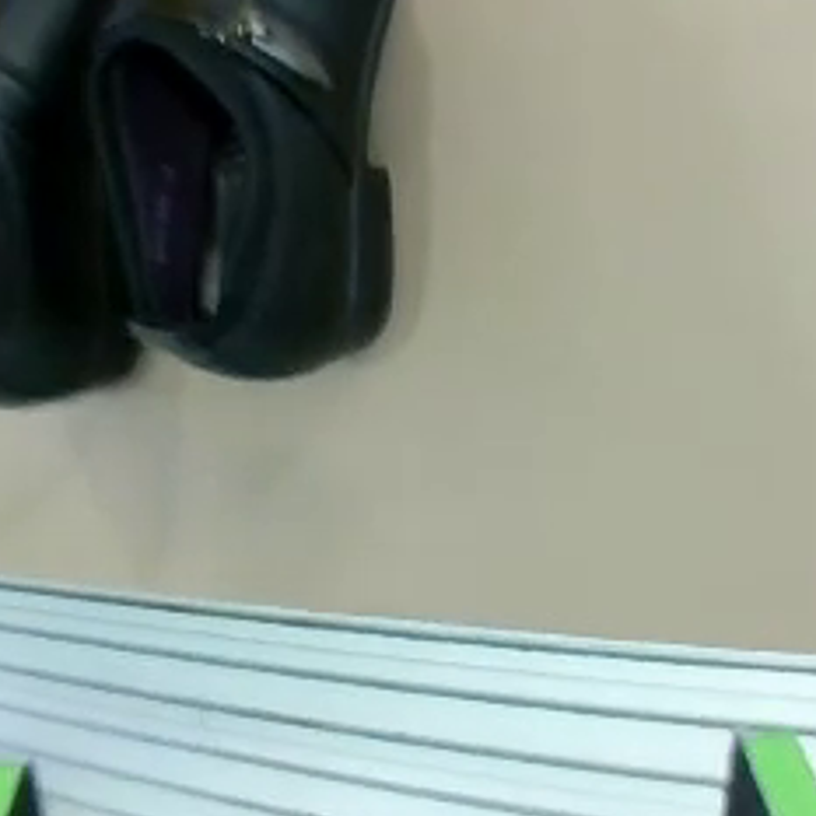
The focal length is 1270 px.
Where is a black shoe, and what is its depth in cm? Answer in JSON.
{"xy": [236, 57], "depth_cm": 41.1}
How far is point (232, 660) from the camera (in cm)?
74.1
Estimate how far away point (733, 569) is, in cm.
41.8
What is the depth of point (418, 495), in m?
0.488
